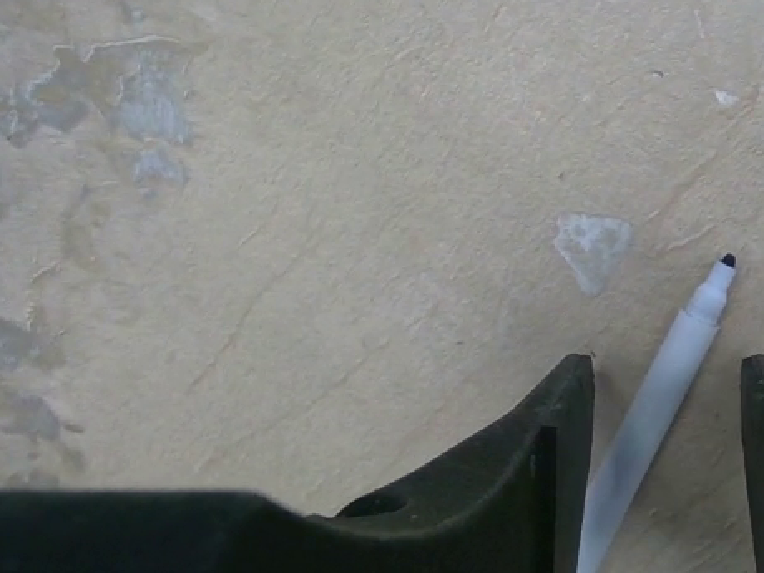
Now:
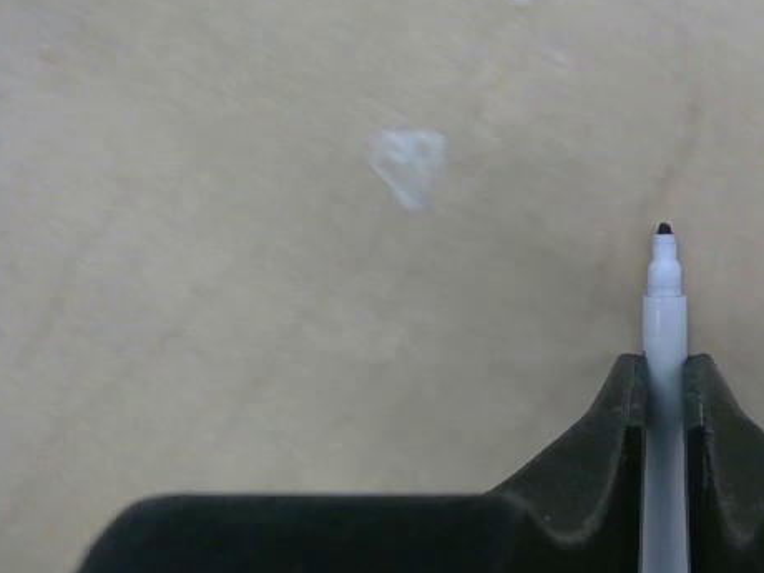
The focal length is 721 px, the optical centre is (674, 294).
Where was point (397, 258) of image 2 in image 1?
[569, 338]
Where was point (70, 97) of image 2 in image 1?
[269, 145]
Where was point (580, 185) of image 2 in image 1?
[762, 290]
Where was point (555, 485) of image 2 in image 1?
on the gripper
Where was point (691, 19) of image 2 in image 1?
out of view
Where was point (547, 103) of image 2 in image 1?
[739, 208]
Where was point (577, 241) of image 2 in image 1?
[751, 344]
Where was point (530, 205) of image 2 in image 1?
[709, 304]
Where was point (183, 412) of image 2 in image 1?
[338, 456]
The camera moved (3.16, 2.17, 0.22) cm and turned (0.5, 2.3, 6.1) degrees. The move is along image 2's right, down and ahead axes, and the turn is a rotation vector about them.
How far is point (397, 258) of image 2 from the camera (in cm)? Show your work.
Same point in image 1: (569, 338)
Lens distortion: small
With the camera's turn undone = (569, 338) rotated by (-0.5, -2.3, -6.1) degrees = (545, 357)
Shift in x = 545 - 397 = 148 px
Pixels from centre = 545 - 674 = -129 px
Depth = (focal length * move right - pixels from centre * move ahead) / shift = (721 * 3.16 - (-129) * 0.22) / 148 = (2278.36 - (-28.38)) / 148 = 2306.74 / 148 = 15.6 cm
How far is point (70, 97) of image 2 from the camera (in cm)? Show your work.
Same point in image 1: (269, 145)
Lens distortion: too large to triangulate
Depth by eye ~ 15.7 cm
